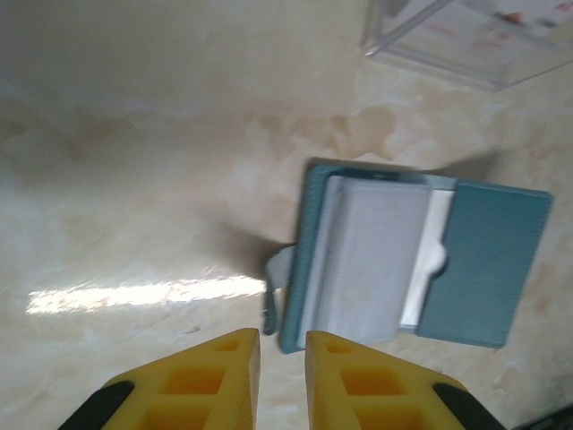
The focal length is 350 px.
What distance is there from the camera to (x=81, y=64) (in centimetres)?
11.8

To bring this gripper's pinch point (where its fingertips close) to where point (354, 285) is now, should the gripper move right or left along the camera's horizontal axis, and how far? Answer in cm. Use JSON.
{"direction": "right", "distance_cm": 3.9}

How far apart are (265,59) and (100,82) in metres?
0.064

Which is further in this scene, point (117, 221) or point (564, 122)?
point (564, 122)

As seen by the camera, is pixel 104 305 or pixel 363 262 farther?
pixel 363 262

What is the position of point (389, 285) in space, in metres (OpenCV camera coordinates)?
(0.061, 0.038, 0.199)

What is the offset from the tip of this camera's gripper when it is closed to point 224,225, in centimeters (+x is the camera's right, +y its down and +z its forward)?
(-2.6, -3.1, 6.4)

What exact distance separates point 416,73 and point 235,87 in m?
0.099

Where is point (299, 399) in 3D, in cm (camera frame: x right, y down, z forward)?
(1.1, 11.0, 21.3)

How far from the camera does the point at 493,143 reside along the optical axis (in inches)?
8.86

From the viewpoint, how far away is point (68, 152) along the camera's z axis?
0.123 meters

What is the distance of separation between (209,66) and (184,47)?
0.011m

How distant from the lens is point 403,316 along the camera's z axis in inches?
8.78

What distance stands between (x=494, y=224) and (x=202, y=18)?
0.191 m

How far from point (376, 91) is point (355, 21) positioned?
3.3cm

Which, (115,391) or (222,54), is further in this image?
(222,54)

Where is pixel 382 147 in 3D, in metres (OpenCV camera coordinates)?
(0.054, -0.037, 0.185)

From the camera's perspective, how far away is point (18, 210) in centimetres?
12.2

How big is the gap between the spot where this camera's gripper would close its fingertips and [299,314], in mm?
93

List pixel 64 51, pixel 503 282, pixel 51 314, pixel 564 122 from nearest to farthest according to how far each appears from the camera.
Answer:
1. pixel 64 51
2. pixel 51 314
3. pixel 503 282
4. pixel 564 122

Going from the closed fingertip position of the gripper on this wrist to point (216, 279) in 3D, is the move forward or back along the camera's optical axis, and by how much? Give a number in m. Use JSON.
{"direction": "forward", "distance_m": 0.071}

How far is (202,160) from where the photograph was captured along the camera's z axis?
0.477ft

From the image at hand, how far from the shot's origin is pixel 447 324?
8.95 inches

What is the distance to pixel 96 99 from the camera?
4.82 inches

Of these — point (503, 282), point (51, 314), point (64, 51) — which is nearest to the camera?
point (64, 51)

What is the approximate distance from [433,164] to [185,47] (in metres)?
0.150

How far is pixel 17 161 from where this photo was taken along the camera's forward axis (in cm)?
11.7
